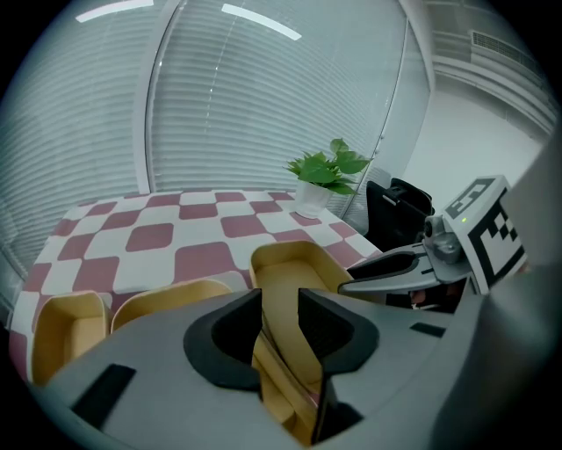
1. What's the distance from my viewpoint to point x=267, y=110 (cm)?
Approx. 33.0cm
2. Looking at this photo, what's the depth of point x=192, y=213 (cm)?
Approx. 25.3cm
3. Quick one: depth of point x=286, y=256 (cm)?
Approx. 19.8cm
4. depth of point x=292, y=264
Report lengths in cm.
Approx. 20.2cm
5. If I'm looking through this camera, how far away is point x=323, y=192 (cm)?
Approx. 30.1cm
6. How far back from the lens is point x=346, y=200 (cm)?
Approx. 87.9cm
